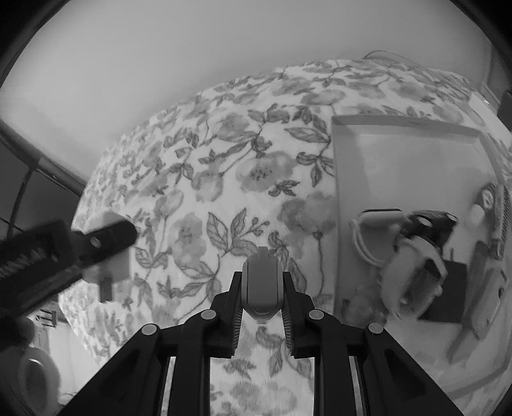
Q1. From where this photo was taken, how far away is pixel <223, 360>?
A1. 16.9 cm

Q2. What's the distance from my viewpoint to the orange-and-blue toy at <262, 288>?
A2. 10.0 cm

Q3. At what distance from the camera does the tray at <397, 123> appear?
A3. 16.8 cm

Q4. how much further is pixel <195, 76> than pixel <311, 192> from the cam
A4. 18.3 cm

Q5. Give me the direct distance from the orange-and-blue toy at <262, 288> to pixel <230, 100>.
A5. 37.0 cm

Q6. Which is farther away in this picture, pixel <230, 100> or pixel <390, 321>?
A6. pixel <230, 100>

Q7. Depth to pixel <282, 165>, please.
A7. 22.8 cm

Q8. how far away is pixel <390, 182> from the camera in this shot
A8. 16.9 cm

